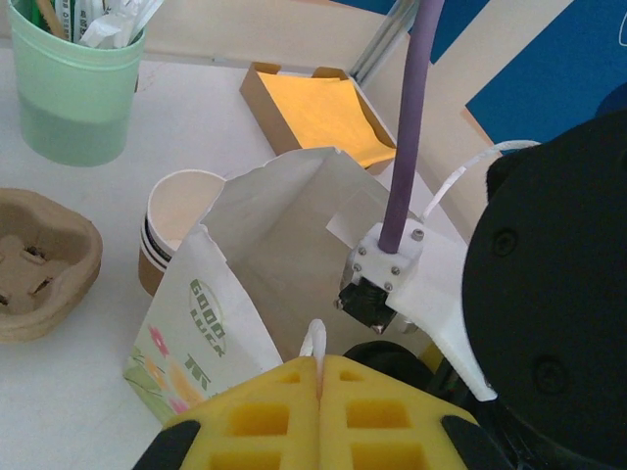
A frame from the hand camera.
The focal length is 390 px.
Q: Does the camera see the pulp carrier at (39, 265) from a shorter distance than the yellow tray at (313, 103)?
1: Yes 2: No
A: 1
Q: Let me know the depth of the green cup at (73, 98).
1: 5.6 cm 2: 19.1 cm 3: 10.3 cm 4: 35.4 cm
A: 4
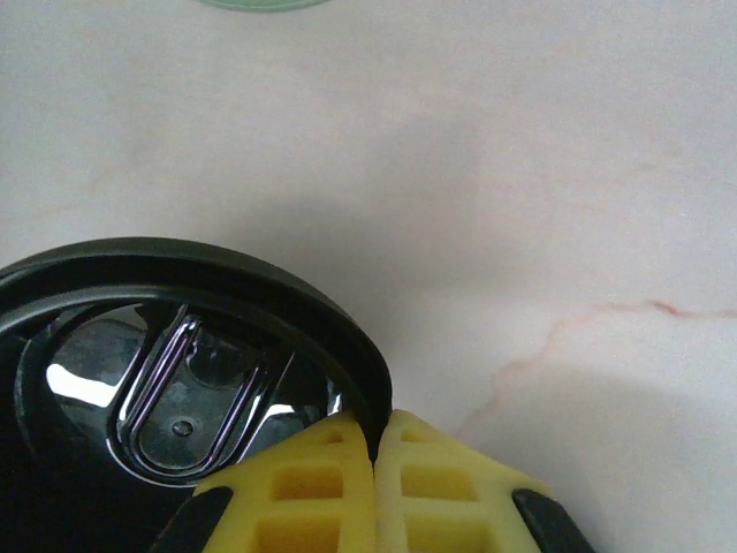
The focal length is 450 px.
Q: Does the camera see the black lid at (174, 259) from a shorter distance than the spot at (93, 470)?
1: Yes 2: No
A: 1
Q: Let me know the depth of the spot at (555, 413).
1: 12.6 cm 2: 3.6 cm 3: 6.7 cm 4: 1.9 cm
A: 1
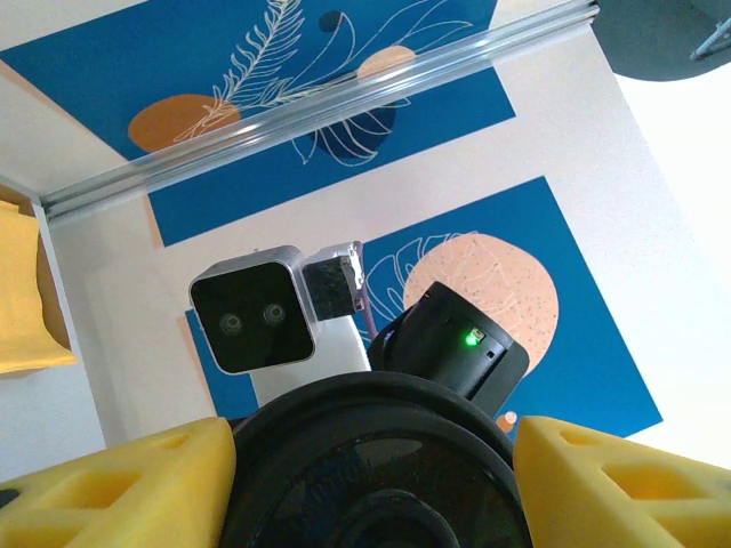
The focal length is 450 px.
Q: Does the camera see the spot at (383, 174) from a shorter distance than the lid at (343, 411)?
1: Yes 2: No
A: 2
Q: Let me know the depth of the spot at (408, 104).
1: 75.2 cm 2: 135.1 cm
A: 1
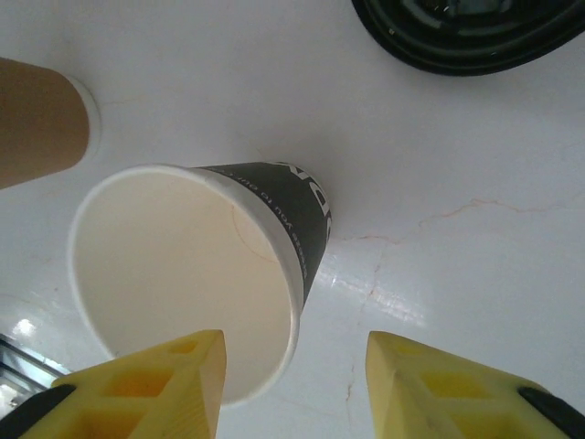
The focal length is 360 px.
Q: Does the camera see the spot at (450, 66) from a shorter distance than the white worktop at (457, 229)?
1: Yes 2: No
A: 1
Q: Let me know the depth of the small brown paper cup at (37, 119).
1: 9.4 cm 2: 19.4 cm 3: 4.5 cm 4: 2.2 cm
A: 2
